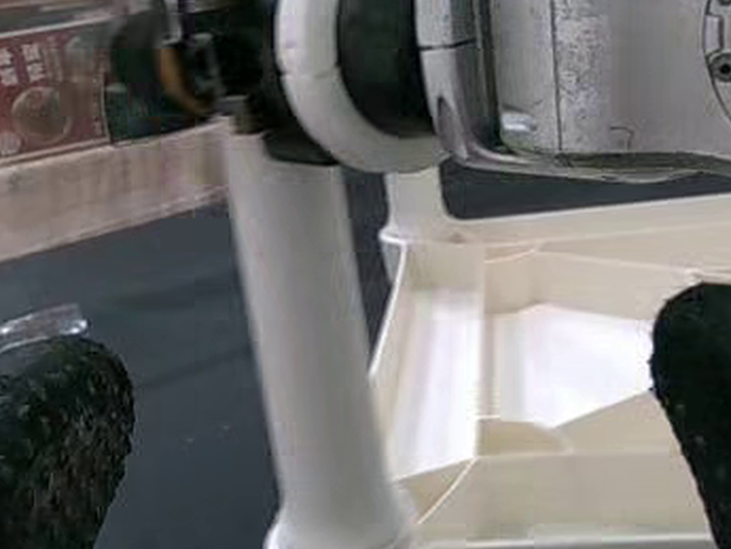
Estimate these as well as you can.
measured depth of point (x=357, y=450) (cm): 26.6
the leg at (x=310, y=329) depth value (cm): 25.3
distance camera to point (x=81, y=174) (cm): 123.9
